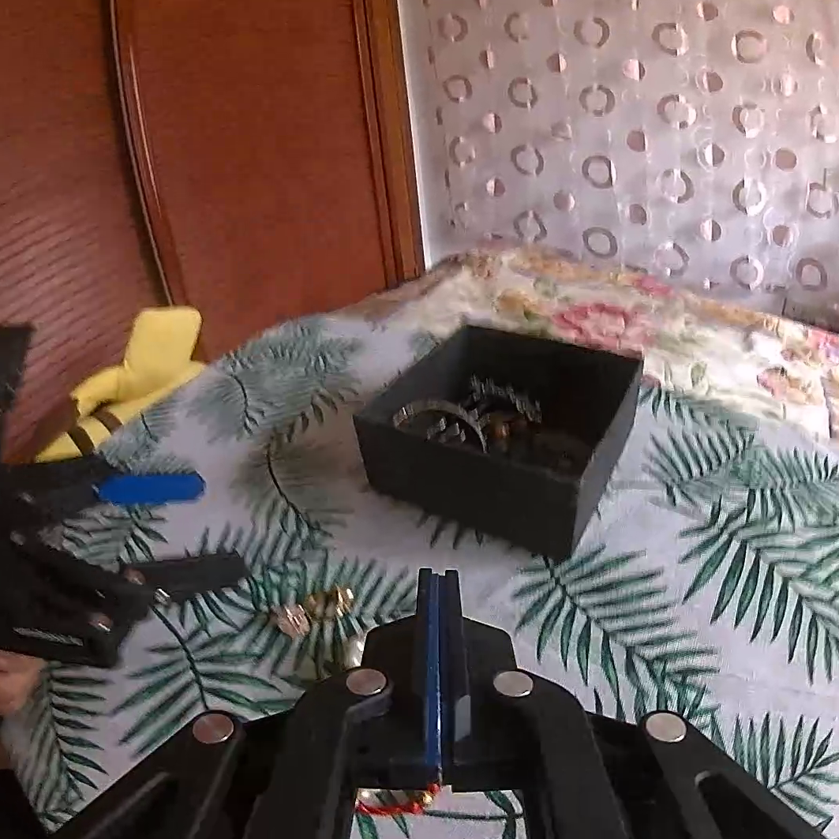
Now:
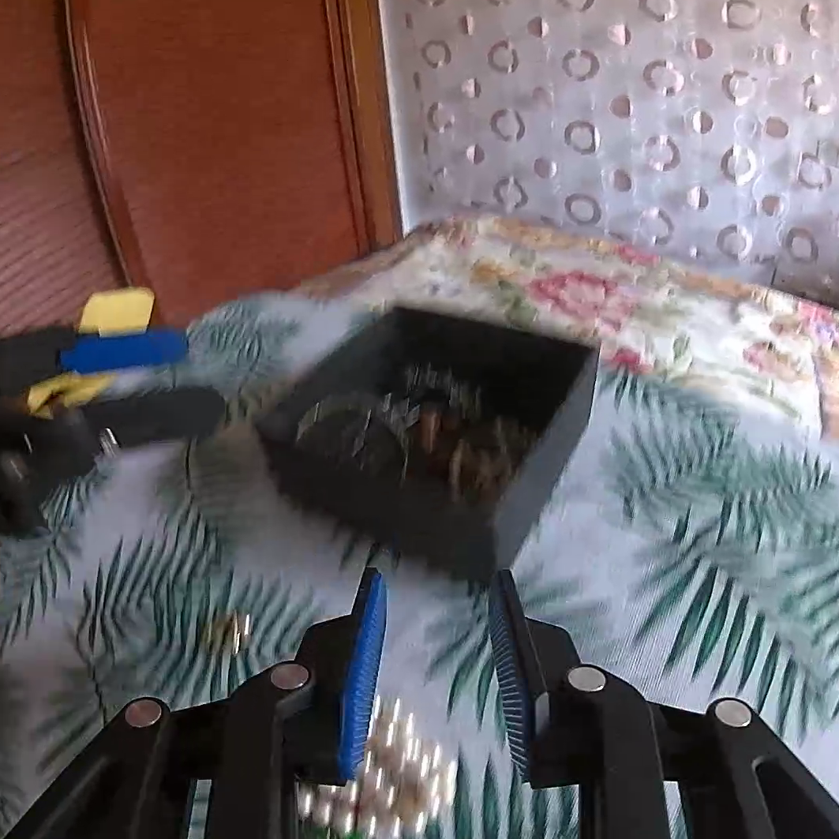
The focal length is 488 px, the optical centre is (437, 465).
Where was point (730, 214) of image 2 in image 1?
[742, 245]
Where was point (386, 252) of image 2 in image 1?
[415, 283]
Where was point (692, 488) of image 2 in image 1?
[722, 479]
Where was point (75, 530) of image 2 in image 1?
[155, 520]
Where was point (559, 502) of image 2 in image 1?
[614, 490]
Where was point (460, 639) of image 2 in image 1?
[544, 597]
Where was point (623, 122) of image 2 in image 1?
[638, 156]
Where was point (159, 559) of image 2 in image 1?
[251, 543]
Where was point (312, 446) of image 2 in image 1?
[413, 431]
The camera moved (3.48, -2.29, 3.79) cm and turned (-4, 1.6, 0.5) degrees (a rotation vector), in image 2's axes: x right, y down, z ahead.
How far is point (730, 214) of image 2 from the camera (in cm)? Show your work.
Same point in image 1: (742, 245)
Lens distortion: too large to triangulate
Depth by eye ≈ 144.8 cm
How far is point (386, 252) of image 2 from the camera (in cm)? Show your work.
Same point in image 1: (415, 283)
Lens distortion: too large to triangulate
Depth by eye ≈ 120.7 cm
